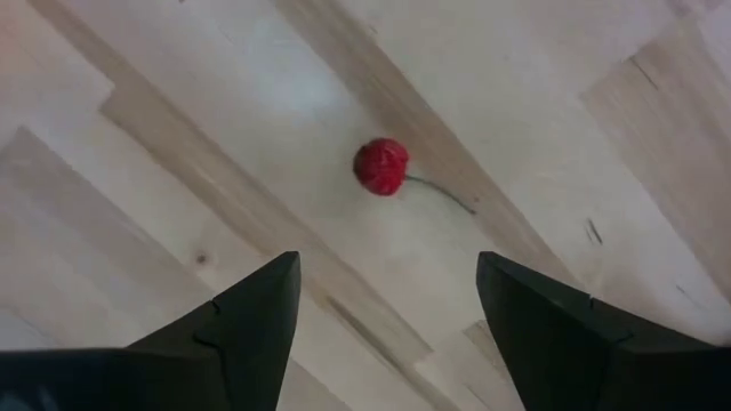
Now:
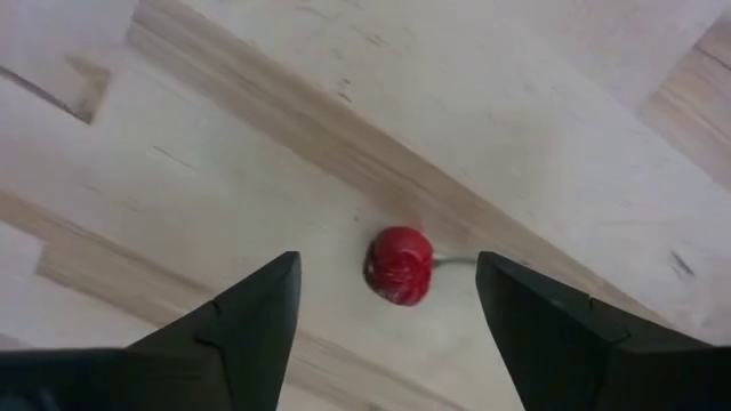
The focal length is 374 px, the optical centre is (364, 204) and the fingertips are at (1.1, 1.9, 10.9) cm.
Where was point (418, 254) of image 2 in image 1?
[397, 155]
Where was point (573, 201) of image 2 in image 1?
[522, 157]
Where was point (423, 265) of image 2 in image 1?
[399, 163]
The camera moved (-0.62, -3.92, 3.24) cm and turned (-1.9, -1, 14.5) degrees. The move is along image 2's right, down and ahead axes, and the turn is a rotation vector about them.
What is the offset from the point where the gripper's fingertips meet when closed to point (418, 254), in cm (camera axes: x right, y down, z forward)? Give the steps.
Same point in image 1: (397, 155)
Lens distortion: small
Corrected for the turn = (397, 155) rotated by (1.9, 1, -14.5) degrees = (389, 135)
Parallax in y = 135 - 254 = -119 px
Pixels from centre = 135 - 204 = -69 px
Depth = (focal length × move down - pixels from centre × move ahead) / parallax = (374 × (-3.92) - (-69) × 3.24) / (-119) = (-1466.08 - (-223.56)) / (-119) = -1242.52 / (-119) = 10.4 cm
Right of the camera = (x - centre x) × depth / focal length = (418 - 364) × 10.4 / 374 = 1.5 cm
Down from the camera = (y - centre y) × depth / focal length = (254 - 204) × 10.4 / 374 = 1.4 cm
Offset = (right, down, depth) - fingertips = (1.5, 1.4, 10.4) - (1.1, 1.9, 10.9) = (0.4, -0.5, -0.5) cm
Between the fingers? yes
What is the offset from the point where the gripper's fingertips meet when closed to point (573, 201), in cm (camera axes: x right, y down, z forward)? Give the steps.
Same point in image 1: (522, 157)
Lens distortion: small
Corrected for the turn = (522, 157) rotated by (1.9, 1, -14.5) degrees = (512, 105)
Parallax in y = 105 - 201 = -96 px
Pixels from centre = 105 - 204 = -99 px
Depth = (focal length × move down - pixels from centre × move ahead) / parallax = (374 × (-3.92) - (-99) × 3.24) / (-96) = (-1466.08 - (-320.76)) / (-96) = -1145.32 / (-96) = 11.9 cm
Right of the camera = (x - centre x) × depth / focal length = (573 - 364) × 11.9 / 374 = 6.6 cm
Down from the camera = (y - centre y) × depth / focal length = (201 - 204) × 11.9 / 374 = -0.1 cm
Offset = (right, down, depth) - fingertips = (6.6, -0.1, 11.9) - (1.1, 1.9, 10.9) = (5.5, -2.0, 1.0) cm
Between the fingers? no
